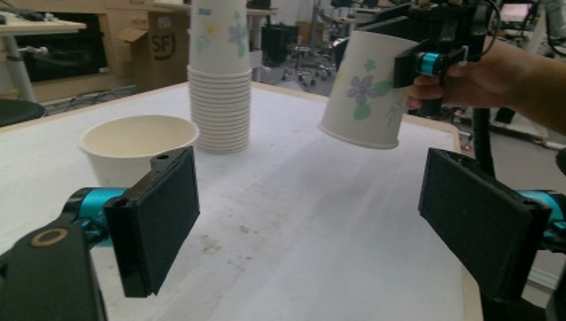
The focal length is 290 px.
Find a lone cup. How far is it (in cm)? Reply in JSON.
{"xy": [136, 142], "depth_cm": 22.2}
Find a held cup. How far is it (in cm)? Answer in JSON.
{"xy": [366, 90], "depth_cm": 21.5}
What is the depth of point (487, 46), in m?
0.229
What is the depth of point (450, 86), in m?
0.292
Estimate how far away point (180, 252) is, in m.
0.212
